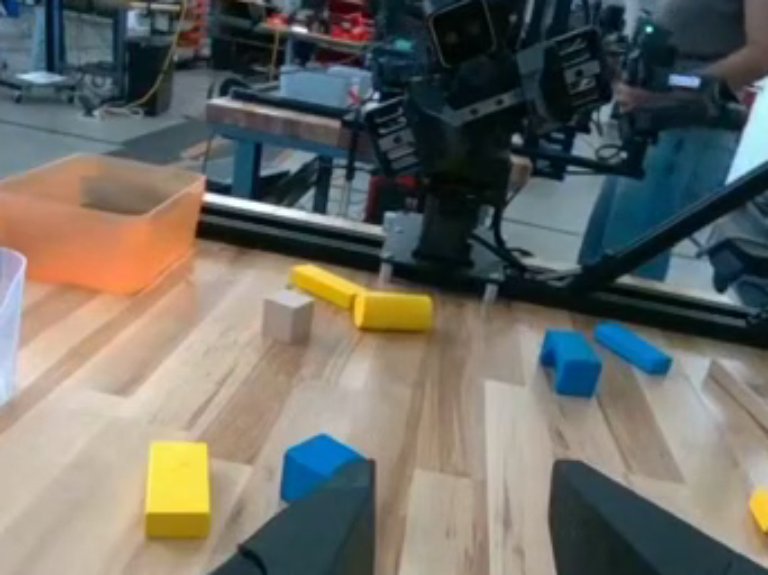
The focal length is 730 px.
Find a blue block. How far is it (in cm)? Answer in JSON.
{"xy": [317, 450], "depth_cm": 37.6}
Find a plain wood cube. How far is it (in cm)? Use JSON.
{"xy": [286, 306], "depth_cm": 54.4}
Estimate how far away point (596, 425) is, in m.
0.520
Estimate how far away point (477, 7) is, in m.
0.536
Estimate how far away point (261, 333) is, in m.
0.563
